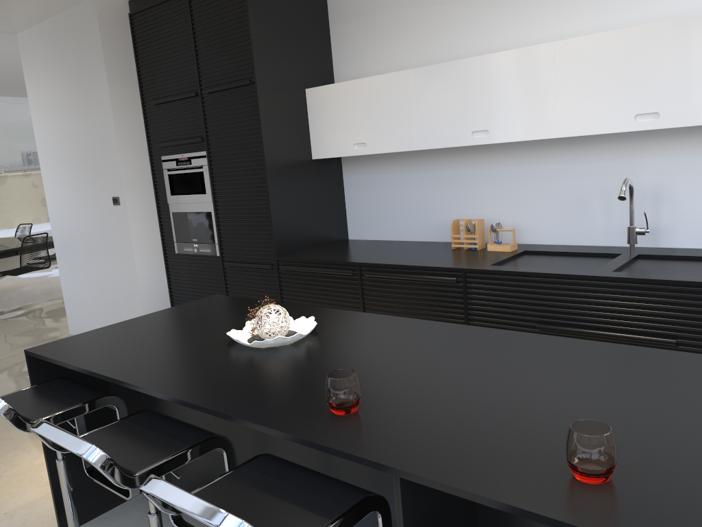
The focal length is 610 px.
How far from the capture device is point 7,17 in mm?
5061

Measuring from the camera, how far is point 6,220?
37.5 ft

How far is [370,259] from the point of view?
12.9 ft

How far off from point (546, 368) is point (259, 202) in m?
2.92

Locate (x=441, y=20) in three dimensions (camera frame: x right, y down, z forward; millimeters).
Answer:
(607, -1620, 4065)

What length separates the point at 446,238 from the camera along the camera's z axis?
4369 mm

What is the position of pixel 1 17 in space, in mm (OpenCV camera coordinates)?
(-2900, -2040, 5047)

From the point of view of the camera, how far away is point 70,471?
8.84ft

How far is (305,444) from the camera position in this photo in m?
1.50

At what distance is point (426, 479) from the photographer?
1.27m

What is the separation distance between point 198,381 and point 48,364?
1.01 meters

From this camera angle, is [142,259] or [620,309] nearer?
[620,309]

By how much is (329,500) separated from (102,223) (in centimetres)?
449

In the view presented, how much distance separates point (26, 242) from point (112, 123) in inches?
163

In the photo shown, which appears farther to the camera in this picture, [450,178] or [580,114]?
[450,178]

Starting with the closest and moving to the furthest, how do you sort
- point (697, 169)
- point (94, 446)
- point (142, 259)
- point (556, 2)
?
point (94, 446) → point (697, 169) → point (556, 2) → point (142, 259)

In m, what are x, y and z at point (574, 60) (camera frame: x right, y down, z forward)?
(1.20, -1.08, 3.25)

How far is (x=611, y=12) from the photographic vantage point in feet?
11.2

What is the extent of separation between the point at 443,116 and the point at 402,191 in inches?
33.2

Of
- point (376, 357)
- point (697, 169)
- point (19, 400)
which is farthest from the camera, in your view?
point (697, 169)

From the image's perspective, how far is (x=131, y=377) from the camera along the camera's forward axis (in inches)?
81.6

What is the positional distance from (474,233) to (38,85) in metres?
4.26

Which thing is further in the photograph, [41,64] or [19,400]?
[41,64]
